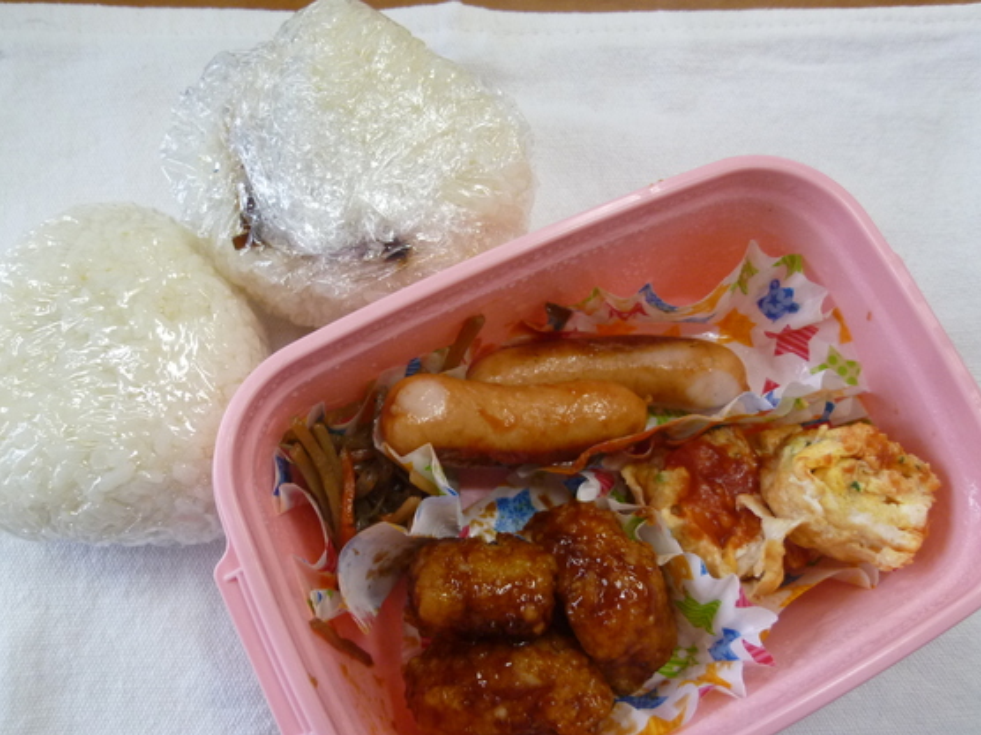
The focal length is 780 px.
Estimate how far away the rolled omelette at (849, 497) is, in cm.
21.6
